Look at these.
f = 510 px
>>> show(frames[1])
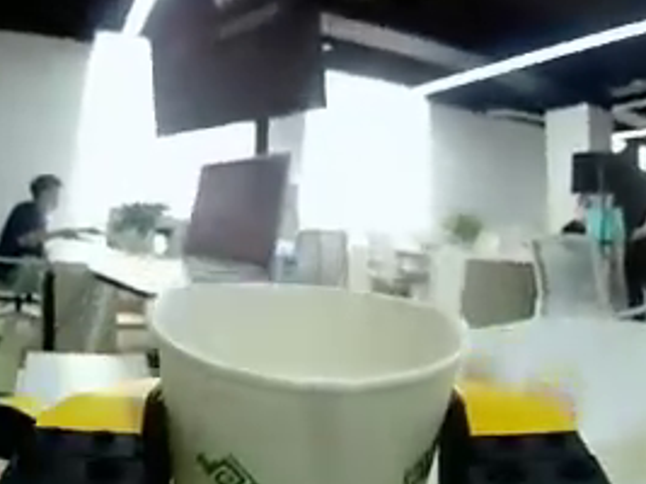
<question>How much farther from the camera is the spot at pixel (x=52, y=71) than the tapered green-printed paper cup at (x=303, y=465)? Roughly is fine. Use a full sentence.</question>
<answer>From the viewpoint, the spot at pixel (x=52, y=71) is farther than the tapered green-printed paper cup at (x=303, y=465) by approximately 439cm.</answer>
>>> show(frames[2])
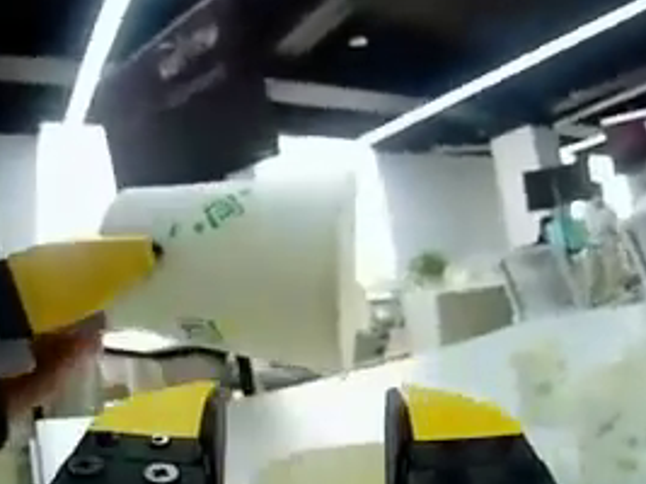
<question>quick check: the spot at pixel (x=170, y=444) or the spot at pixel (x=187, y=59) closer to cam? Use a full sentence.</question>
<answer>Comparing the spot at pixel (x=170, y=444) with the spot at pixel (x=187, y=59), the nearer to the camera is the spot at pixel (x=170, y=444).</answer>
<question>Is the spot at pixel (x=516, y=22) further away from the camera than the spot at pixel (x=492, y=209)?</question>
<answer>No.</answer>
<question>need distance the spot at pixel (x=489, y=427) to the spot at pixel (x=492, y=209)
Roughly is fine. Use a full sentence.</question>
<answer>The segment joining the spot at pixel (x=489, y=427) and the spot at pixel (x=492, y=209) has a length of 676cm.</answer>
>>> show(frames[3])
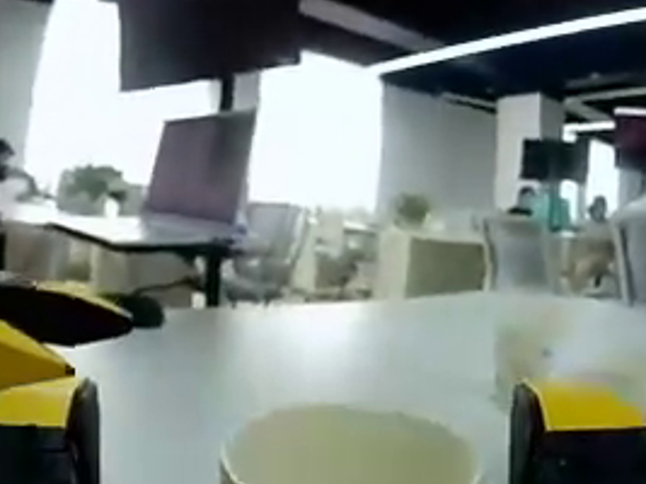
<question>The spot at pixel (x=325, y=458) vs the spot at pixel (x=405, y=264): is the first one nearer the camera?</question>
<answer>Yes.</answer>
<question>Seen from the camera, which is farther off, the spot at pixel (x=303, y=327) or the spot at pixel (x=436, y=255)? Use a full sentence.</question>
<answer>As for the spot at pixel (x=303, y=327) and the spot at pixel (x=436, y=255), the farther away is the spot at pixel (x=436, y=255).</answer>
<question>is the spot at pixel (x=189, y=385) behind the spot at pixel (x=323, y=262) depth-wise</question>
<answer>No.</answer>
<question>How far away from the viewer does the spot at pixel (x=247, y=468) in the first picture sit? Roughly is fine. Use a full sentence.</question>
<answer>The camera sees the spot at pixel (x=247, y=468) in the first picture at a depth of 9cm.</answer>
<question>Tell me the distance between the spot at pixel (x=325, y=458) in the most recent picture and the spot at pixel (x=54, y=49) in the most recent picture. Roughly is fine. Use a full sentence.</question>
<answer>The distance from the spot at pixel (x=325, y=458) in the most recent picture to the spot at pixel (x=54, y=49) in the most recent picture is 536cm.</answer>
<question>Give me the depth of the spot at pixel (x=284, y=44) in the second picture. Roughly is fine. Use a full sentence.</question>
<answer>In camera coordinates, the spot at pixel (x=284, y=44) in the second picture has a depth of 391cm.</answer>
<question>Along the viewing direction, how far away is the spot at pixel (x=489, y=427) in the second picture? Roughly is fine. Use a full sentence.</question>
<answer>From the lens, the spot at pixel (x=489, y=427) in the second picture is about 10cm away.</answer>
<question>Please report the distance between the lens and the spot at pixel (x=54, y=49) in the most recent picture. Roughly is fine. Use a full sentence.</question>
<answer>As far as I can tell, the spot at pixel (x=54, y=49) in the most recent picture is 436cm from the camera.</answer>
